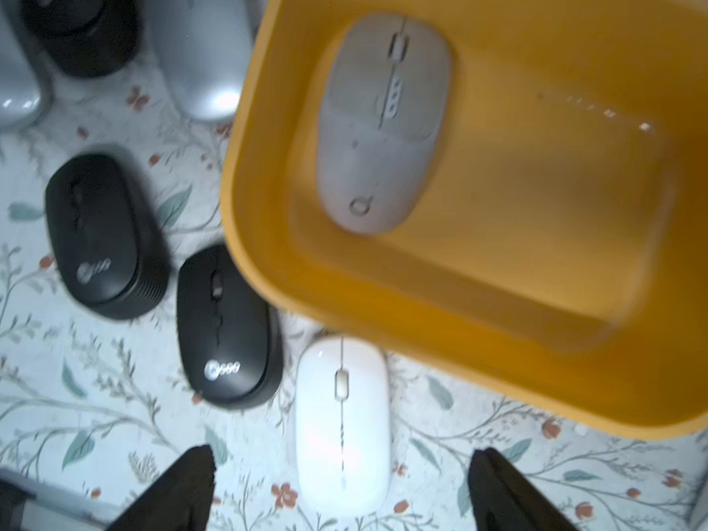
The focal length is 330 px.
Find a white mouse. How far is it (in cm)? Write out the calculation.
Position in the image: (391, 73)
Opposite edges: (320, 109), (436, 139)
Size in the image = sqrt((436 - 320)**2 + (139 - 109)**2) = 120 px
Physical size ~ 6.0 cm
Depth = focal length * physical size / size in the image = 330 * 6.0 / 120 = 16.5 cm
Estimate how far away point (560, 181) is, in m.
0.198
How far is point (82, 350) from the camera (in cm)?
23.0
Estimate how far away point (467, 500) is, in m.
0.225
